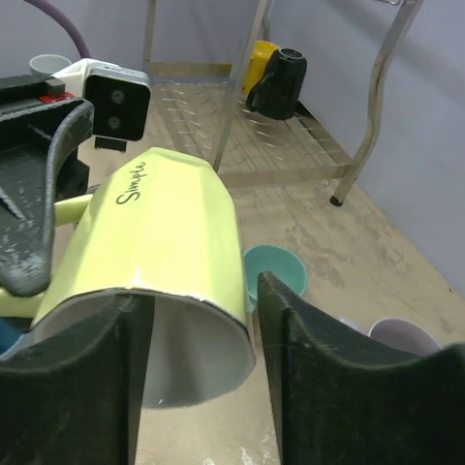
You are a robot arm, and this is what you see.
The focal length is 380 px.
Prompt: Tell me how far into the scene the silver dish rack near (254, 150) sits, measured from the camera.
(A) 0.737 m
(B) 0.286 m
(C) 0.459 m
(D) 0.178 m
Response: A

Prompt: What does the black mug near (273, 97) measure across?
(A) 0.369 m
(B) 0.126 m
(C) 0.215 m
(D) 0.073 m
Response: D

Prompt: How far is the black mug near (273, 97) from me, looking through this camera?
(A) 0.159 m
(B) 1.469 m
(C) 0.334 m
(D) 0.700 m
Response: D

